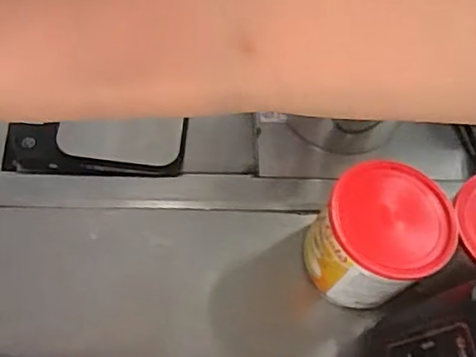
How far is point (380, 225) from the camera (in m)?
0.476
